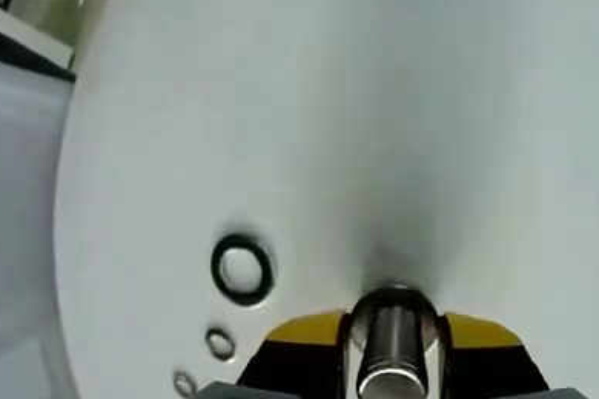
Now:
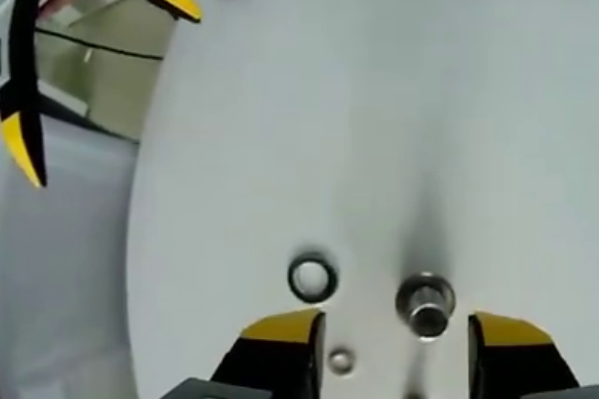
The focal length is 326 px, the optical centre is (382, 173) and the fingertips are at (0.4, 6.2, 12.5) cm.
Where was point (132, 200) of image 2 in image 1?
[62, 155]
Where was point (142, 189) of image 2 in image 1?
[71, 143]
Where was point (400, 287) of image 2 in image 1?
[361, 298]
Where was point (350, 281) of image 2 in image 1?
[292, 280]
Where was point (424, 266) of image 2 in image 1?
[393, 270]
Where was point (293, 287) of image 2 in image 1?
[218, 278]
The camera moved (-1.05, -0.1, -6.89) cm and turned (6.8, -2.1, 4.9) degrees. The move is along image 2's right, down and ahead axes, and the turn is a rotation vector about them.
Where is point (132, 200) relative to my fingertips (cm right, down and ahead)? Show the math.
Match in image 1: (62, 155)
Lens distortion: too large to triangulate
Estimated depth ≈ 23.9 cm
Right of the camera ≈ -23.4 cm
Down from the camera ≈ 2.5 cm
Offset = (right, down, depth) − fingertips = (-23.4, 2.5, 23.9) − (0.4, 6.2, 12.5) = (-23.8, -3.7, 11.4) cm
If I closed now, would that point be between the fingertips? no
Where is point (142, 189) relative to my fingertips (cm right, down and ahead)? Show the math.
Match in image 1: (71, 143)
Lens distortion: too large to triangulate
Estimated depth ≈ 24.0 cm
Right of the camera ≈ -22.1 cm
Down from the camera ≈ 1.4 cm
Offset = (right, down, depth) − fingertips = (-22.1, 1.4, 24.0) − (0.4, 6.2, 12.5) = (-22.5, -4.8, 11.5) cm
If I closed now, would that point be between the fingertips? no
